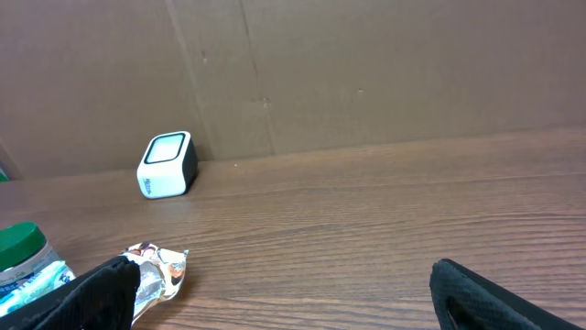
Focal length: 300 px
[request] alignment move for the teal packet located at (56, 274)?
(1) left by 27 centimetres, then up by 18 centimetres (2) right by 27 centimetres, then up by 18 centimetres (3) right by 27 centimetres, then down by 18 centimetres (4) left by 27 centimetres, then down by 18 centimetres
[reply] 4
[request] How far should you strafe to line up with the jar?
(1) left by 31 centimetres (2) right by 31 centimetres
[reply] 1
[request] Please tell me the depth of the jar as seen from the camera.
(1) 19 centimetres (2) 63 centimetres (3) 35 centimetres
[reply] 3
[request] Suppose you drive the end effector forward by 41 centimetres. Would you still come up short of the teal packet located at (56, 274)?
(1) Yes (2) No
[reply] 2
